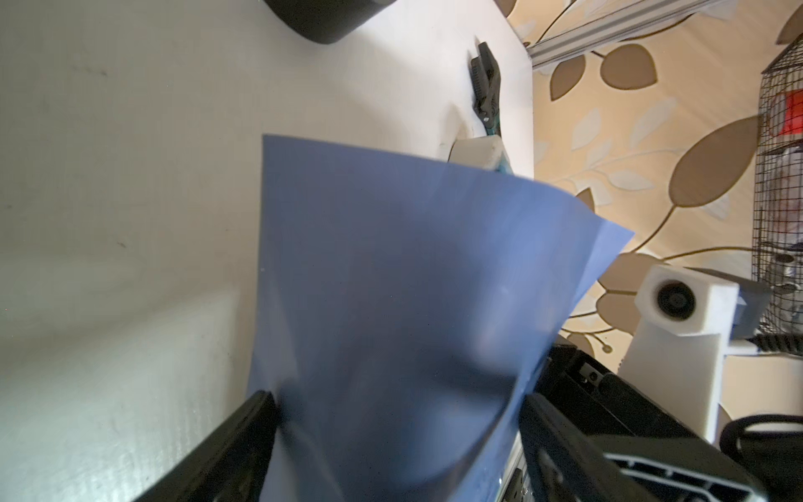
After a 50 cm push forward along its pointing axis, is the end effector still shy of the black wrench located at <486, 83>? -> No
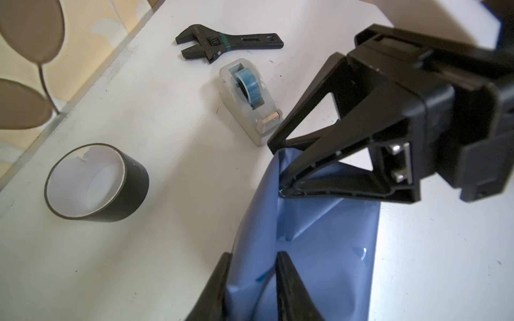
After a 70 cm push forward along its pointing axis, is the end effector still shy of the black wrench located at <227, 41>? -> No
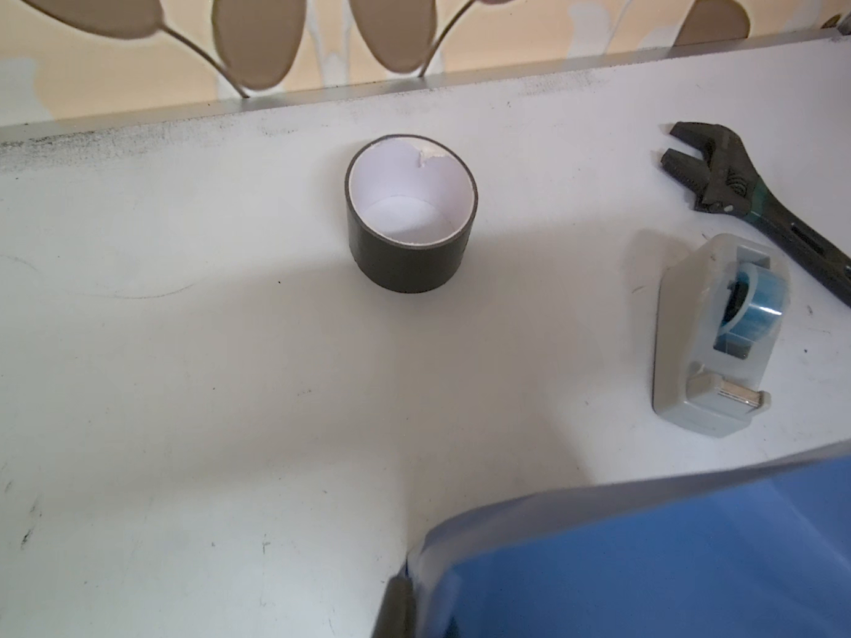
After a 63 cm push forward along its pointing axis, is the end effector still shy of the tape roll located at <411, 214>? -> No
